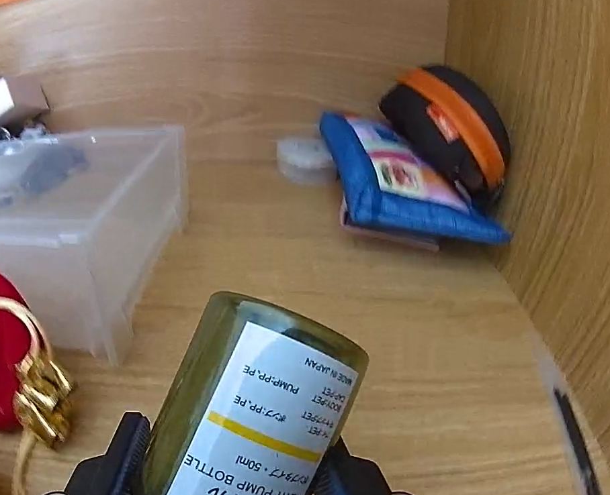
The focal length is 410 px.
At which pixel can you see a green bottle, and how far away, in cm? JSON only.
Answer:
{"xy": [251, 428], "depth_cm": 7.2}

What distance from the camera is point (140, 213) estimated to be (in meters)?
0.213

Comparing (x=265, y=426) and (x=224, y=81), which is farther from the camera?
(x=224, y=81)

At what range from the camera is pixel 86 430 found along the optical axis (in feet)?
0.498

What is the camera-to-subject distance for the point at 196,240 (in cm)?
29.8

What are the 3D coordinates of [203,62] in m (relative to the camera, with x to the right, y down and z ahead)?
(-0.094, -0.194, 0.390)

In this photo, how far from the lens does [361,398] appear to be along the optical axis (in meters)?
0.193

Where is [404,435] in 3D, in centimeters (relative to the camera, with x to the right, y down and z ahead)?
(5.0, 8.4, 17.6)

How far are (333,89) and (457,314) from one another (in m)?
0.270

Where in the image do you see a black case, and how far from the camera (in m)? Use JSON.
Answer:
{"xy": [453, 126], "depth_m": 0.287}

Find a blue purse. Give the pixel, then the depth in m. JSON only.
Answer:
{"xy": [406, 193], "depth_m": 0.283}

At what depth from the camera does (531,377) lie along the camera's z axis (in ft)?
0.720

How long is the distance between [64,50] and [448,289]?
428 millimetres

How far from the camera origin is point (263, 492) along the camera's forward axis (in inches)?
2.76

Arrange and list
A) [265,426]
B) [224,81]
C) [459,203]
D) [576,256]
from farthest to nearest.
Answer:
[224,81]
[459,203]
[576,256]
[265,426]

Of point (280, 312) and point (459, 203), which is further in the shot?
point (459, 203)

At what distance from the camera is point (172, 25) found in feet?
1.194

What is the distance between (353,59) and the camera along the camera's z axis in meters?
0.404

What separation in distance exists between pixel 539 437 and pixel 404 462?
0.281 feet

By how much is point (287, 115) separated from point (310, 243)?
0.183 meters
